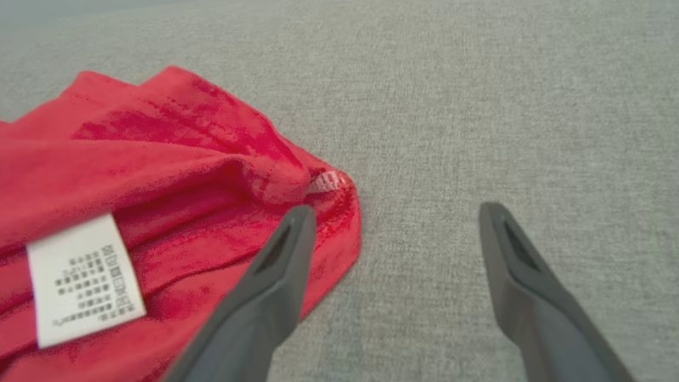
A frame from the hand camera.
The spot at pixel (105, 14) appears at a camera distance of 14.0 in.
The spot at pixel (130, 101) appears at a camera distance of 6.0 in.
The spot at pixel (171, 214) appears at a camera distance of 5.3 in.
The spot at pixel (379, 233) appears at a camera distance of 5.4 in.
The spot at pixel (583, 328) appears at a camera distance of 2.7 in.
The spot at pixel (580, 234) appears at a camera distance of 4.8 in.
